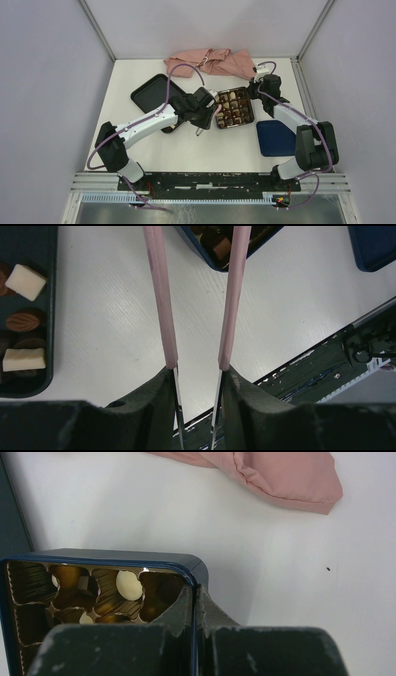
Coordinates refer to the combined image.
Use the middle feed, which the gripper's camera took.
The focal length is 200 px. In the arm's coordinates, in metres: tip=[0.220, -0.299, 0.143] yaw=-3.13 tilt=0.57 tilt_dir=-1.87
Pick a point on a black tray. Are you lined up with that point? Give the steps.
Black tray: pixel (50, 296)
Where the gripper would land: (180, 320)
Offset right in the image ≈ -0.137 m
Offset up in the image ≈ 0.041 m
Image right, in the arm's axes = (cos(yaw), sin(yaw)) = (cos(-3.13), sin(-3.13)) = (-1.000, -0.012)
Image up, in the arm's axes = (-sin(yaw), cos(yaw)) = (0.012, -1.000)
Move = offset right × image right + offset up × image up = -0.137 × (-1.000, -0.012) + 0.041 × (0.012, -1.000) = (0.137, -0.039) m
Goal = tip + move = (0.220, -0.299) + (0.137, -0.039) = (0.357, -0.338) m
Distance to move = √(0.137² + (-0.039)²) = 0.142 m
Lined up (within 0.02 m)? 0.142 ≥ 0.02, so no
